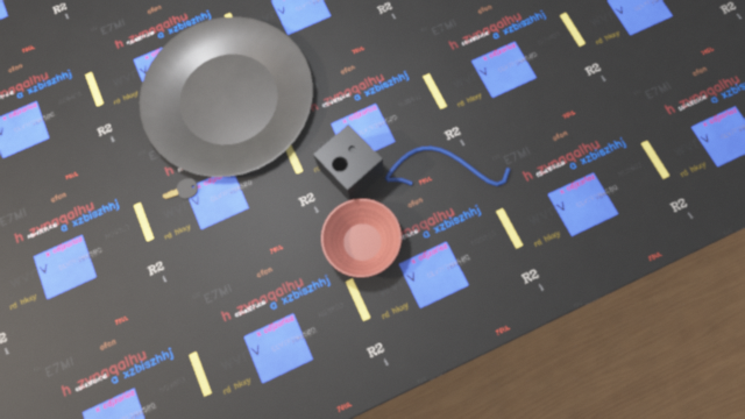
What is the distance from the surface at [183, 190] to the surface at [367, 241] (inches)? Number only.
10.0

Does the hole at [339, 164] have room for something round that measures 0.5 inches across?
yes

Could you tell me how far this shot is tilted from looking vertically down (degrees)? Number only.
15

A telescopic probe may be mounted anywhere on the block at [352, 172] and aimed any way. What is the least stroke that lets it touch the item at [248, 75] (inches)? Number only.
1.8

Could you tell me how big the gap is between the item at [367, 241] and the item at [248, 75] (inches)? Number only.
4.2

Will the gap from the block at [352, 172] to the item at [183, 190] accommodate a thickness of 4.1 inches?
yes

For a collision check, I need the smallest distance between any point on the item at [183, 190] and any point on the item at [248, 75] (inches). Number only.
0.6

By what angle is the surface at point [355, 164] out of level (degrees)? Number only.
0

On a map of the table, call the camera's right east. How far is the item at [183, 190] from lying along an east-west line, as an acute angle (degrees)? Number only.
18

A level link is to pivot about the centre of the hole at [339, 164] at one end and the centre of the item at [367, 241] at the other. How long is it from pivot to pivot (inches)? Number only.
3.5

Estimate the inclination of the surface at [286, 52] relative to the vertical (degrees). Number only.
74

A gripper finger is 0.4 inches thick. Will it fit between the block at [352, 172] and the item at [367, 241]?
no

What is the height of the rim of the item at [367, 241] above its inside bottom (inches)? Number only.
1.1

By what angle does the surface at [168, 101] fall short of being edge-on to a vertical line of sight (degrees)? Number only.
72

